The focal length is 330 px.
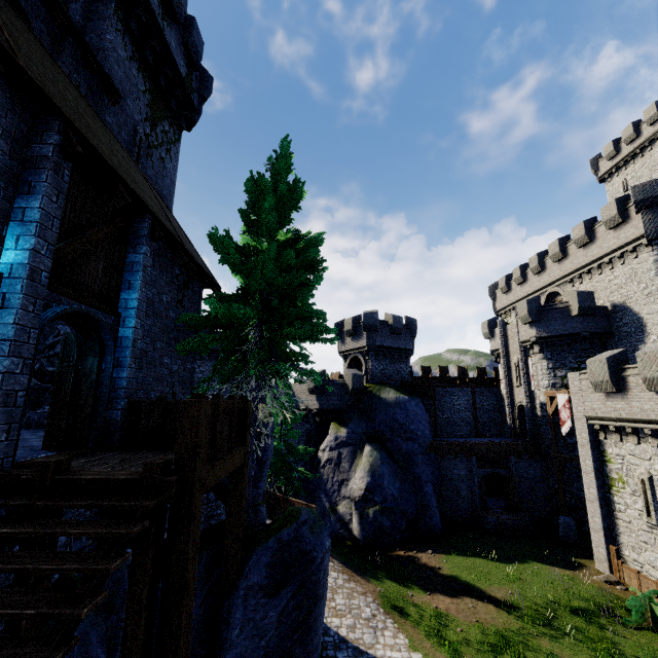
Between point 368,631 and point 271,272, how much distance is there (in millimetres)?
14566

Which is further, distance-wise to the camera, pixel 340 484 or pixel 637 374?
pixel 340 484

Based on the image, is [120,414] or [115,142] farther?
[115,142]

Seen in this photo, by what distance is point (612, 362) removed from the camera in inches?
675

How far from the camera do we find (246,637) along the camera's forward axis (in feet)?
21.8

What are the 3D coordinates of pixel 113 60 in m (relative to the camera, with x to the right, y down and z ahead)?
(-8.15, -10.17, 12.45)

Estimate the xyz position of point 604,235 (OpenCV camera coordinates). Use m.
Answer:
(21.21, -7.18, 25.38)

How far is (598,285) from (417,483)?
21.2 metres

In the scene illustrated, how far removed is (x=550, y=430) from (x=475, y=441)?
552 centimetres

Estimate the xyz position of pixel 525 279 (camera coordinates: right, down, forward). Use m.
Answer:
(21.08, -5.34, 35.22)

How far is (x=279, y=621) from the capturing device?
23.5 ft

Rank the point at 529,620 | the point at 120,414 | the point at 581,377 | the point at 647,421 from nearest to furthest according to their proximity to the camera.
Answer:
the point at 120,414
the point at 529,620
the point at 647,421
the point at 581,377

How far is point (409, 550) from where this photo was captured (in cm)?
2033

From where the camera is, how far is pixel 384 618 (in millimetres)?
13977

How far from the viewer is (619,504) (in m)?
17.5

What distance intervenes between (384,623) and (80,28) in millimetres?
26120

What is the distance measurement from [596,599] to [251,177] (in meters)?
24.2

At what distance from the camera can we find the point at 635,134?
35.4 metres

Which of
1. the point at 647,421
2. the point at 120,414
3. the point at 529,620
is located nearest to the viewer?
the point at 120,414

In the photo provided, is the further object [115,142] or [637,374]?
[637,374]

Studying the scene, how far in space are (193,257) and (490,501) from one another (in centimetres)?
2999

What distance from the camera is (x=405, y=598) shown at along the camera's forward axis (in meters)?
15.5

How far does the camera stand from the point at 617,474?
57.8ft
